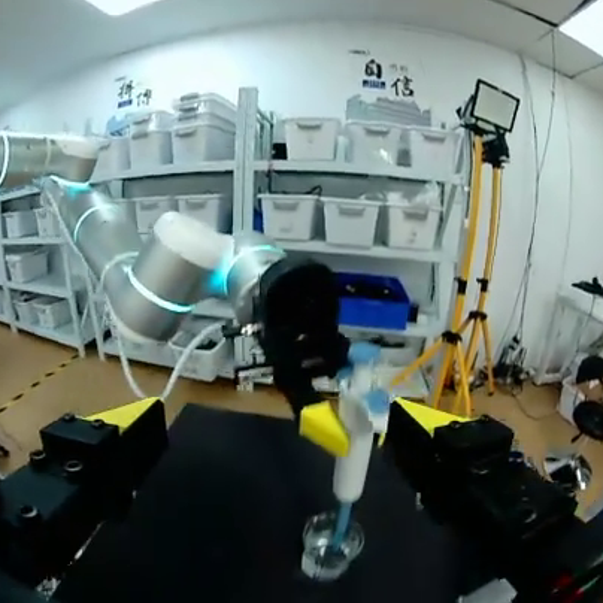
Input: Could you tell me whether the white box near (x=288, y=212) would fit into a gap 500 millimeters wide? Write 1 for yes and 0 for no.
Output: 1
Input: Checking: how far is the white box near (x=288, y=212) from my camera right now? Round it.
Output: Somewhere near 1.54 meters.
